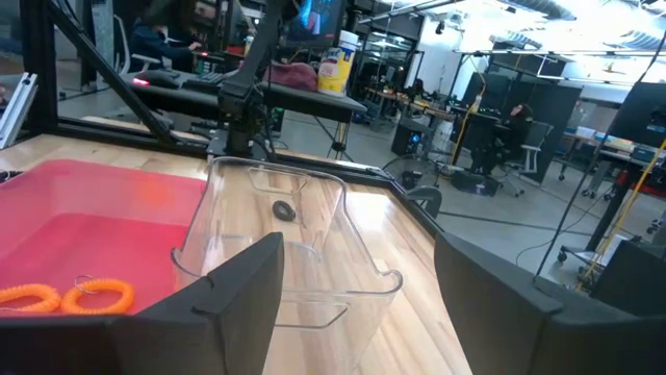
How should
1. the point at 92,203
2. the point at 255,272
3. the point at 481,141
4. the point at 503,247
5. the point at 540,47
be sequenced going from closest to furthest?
the point at 255,272
the point at 92,203
the point at 503,247
the point at 481,141
the point at 540,47

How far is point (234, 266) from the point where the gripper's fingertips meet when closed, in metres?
0.045

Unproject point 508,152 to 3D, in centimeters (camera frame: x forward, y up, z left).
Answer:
(436.5, 47.9, -233.3)

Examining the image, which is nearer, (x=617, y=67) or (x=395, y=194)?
(x=395, y=194)

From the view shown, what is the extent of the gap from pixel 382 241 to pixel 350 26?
89.5cm

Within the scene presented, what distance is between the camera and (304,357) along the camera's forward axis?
0.290m

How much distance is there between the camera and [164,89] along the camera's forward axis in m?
0.993

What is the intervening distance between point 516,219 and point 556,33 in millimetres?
2927

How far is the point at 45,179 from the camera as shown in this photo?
376mm

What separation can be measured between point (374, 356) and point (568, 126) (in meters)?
5.106

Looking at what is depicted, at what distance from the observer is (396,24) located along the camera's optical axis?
16.656 ft

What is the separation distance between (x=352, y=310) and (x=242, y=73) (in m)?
0.567

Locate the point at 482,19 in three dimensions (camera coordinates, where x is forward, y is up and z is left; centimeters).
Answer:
(486.2, 247.6, -222.9)

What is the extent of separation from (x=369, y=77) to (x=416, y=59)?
29.77 inches

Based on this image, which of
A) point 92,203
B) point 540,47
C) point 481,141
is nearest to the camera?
point 92,203

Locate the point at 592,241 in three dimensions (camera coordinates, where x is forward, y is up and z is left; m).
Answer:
(2.717, -0.422, -2.148)

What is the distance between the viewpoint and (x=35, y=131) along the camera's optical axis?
0.619 metres

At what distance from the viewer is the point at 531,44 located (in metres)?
4.786

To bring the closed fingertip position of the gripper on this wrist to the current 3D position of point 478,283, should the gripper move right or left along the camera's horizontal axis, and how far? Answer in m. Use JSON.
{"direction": "right", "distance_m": 0.025}

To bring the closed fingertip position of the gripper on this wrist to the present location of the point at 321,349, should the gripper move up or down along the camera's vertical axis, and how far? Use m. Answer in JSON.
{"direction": "down", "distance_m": 0.116}

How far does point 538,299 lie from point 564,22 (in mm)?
5972

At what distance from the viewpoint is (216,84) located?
1131 mm

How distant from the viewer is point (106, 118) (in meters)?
0.773

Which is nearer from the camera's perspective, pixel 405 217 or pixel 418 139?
pixel 405 217

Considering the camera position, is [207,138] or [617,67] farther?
[617,67]

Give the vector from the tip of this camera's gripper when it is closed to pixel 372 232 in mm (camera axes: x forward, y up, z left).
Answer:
(462, -55, -62)

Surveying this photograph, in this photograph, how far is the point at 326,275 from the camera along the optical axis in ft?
1.393
